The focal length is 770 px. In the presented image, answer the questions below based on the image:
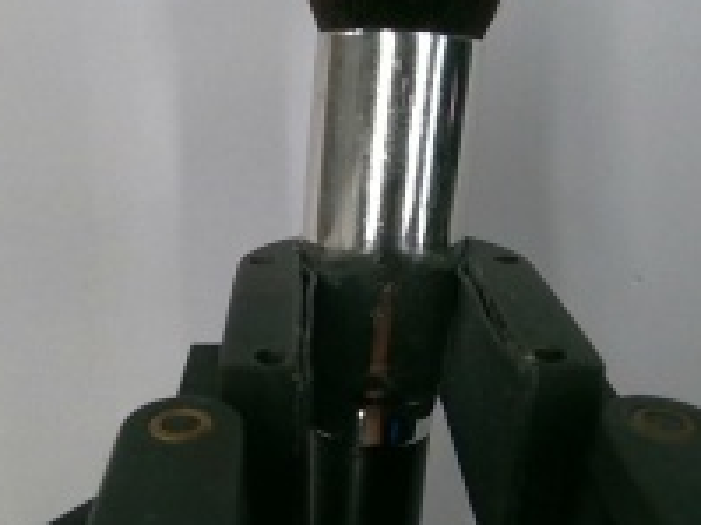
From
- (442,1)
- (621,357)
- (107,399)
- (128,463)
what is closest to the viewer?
(128,463)

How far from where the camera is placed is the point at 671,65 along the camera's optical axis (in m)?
0.15

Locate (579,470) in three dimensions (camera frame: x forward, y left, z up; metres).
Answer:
(0.079, -0.023, -0.021)

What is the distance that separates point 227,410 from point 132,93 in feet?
0.37

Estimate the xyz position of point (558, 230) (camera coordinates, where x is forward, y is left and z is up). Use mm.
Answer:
(152, -40, 6)

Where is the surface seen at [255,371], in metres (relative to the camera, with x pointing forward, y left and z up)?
(0.076, 0.010, -0.011)

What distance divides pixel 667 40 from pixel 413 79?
81 millimetres

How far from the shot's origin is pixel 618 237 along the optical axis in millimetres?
150

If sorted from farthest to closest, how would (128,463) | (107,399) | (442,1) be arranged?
(107,399) → (442,1) → (128,463)

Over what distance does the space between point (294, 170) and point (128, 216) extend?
0.04m

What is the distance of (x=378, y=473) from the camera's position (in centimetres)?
9.5

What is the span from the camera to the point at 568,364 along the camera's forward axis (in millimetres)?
76

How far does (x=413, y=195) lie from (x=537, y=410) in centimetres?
3.0

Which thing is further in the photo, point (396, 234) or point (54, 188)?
point (54, 188)

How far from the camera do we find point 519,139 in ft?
0.50

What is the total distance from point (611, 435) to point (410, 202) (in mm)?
35

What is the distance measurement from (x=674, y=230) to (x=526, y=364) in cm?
8.5

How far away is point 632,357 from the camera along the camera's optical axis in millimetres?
150

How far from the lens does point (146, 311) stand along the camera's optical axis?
0.17 meters

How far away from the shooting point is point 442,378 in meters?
0.10

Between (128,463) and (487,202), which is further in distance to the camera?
(487,202)

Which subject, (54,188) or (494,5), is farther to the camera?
(54,188)

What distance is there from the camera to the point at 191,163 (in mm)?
166
